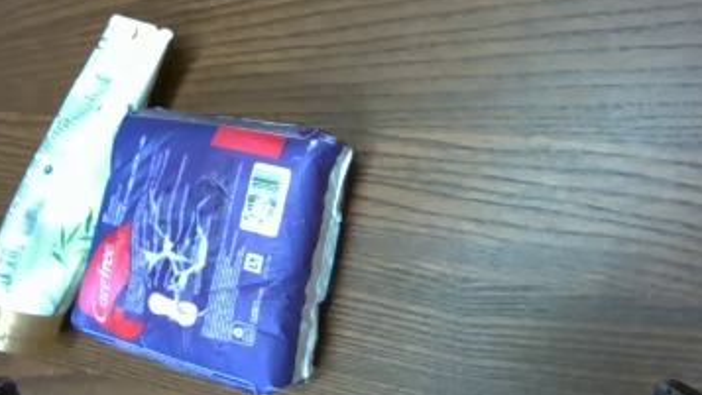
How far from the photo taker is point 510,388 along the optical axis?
0.314m

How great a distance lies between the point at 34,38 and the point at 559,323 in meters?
0.386

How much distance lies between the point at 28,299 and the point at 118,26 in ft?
0.568

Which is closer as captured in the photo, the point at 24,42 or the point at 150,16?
the point at 150,16

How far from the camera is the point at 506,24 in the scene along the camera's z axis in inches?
12.84

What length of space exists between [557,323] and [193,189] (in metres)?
0.187

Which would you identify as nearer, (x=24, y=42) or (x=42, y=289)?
(x=42, y=289)

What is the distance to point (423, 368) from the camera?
330 mm

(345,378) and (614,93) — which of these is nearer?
(614,93)

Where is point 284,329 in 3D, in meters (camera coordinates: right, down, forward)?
(-0.032, 0.062, 0.301)

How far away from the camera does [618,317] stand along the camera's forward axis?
0.301m

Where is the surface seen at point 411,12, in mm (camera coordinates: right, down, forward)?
(33, -100, 344)

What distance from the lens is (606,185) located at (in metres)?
0.306

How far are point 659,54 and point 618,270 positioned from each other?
103mm

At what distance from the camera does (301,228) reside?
301 mm

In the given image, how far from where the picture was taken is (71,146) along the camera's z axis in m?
0.369

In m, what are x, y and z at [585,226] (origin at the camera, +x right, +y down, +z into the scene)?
(0.111, 0.014, 0.308)

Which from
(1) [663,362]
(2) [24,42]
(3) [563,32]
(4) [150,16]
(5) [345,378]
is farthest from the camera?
(2) [24,42]

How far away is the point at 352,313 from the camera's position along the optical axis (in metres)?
0.344

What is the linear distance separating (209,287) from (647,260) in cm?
20.5

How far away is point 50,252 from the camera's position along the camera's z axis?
0.370 m

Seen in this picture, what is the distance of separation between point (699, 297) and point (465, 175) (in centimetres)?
11.9

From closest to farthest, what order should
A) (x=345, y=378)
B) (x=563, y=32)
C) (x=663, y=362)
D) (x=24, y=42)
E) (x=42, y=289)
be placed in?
(x=663, y=362), (x=563, y=32), (x=345, y=378), (x=42, y=289), (x=24, y=42)
